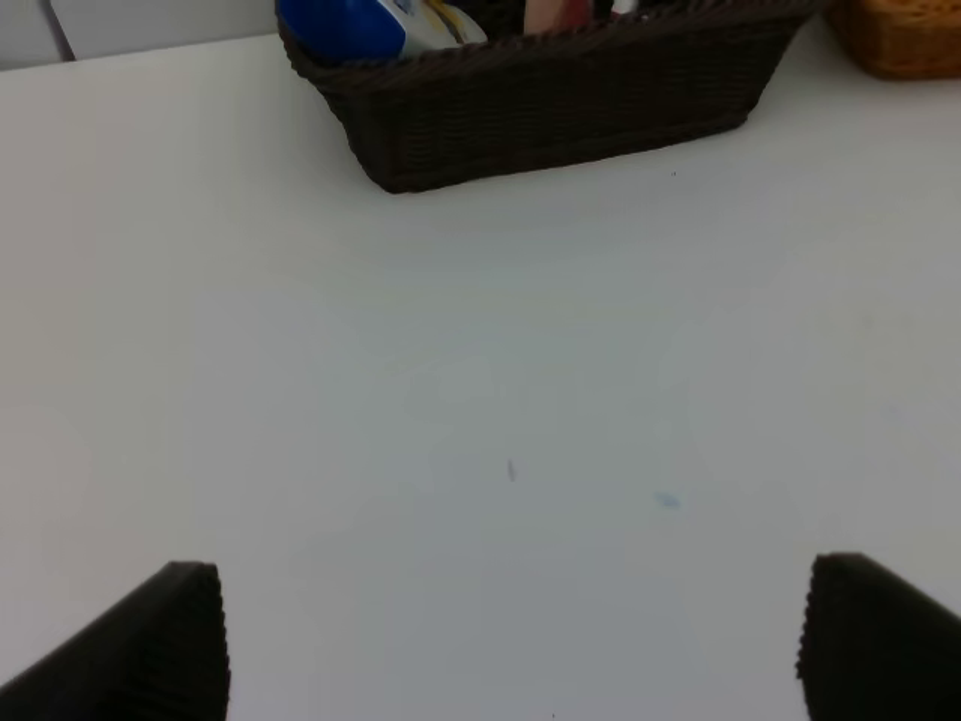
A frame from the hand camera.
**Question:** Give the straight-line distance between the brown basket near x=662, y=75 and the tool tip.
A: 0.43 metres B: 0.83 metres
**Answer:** A

